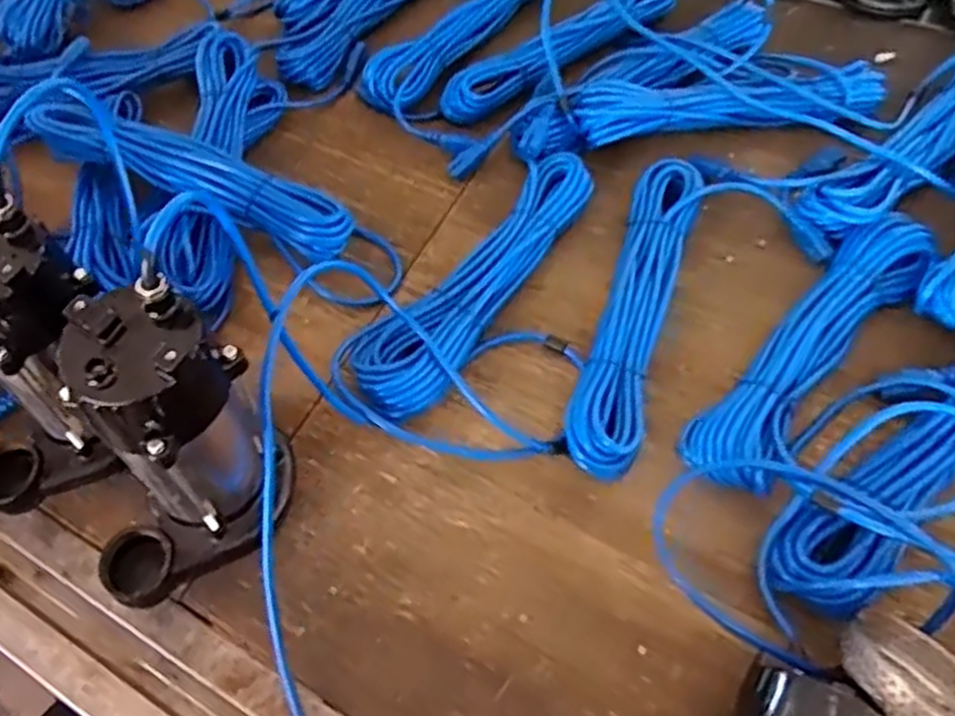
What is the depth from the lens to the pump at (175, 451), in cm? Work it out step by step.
Edge pixels: (147, 258), (213, 560)
True size across the view ≈ 21.1 cm
Size in pixels = sqrt((213 - 147)^2 + (560 - 258)^2) = 309 px
Focal length ≈ 770 px
Depth = focal length * true size / size in pixels = 770 * 21.1 / 309 = 52.6 cm
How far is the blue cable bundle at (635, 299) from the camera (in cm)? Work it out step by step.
Edge pixels: (670, 158), (591, 476)
True size across the view ≈ 30.7 cm
Size in pixels = sqrt((670 - 591)^2 + (476 - 158)^2) = 328 px
Depth = focal length * true size / size in pixels = 770 * 30.7 / 328 = 72.1 cm
